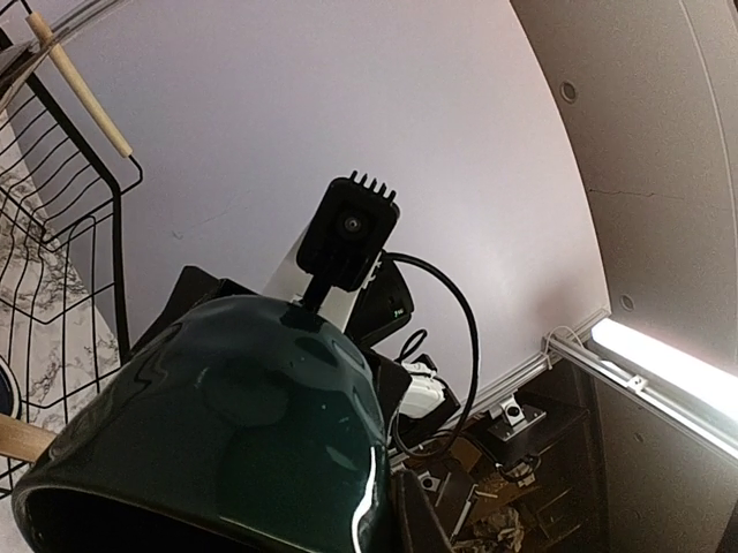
**Question:** What depth would a depth sensor at the camera report for the point at (112, 75), in inches?
**Answer:** 19.4 in

**Question:** Check whether the distance from the camera to the point at (382, 142) exceeds 10 in. Yes or no?
**Answer:** yes

**Question:** need distance the point at (434, 22) to the point at (155, 106)
(Unit: inches)
**Answer:** 20.1 in

**Question:** is the camera less than 50 in away from the point at (650, 206)
Yes or no?
**Answer:** no

